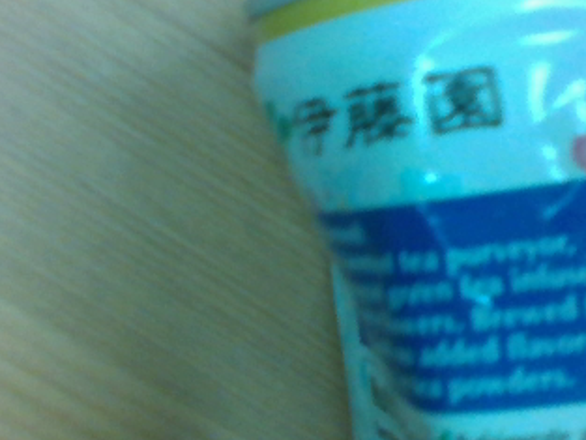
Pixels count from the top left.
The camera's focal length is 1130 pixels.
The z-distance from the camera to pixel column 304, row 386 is 151 mm.
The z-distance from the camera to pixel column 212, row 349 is 149 mm.
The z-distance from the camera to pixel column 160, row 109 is 147 mm.
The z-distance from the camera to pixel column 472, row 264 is 112 mm.
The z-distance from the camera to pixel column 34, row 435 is 145 mm.
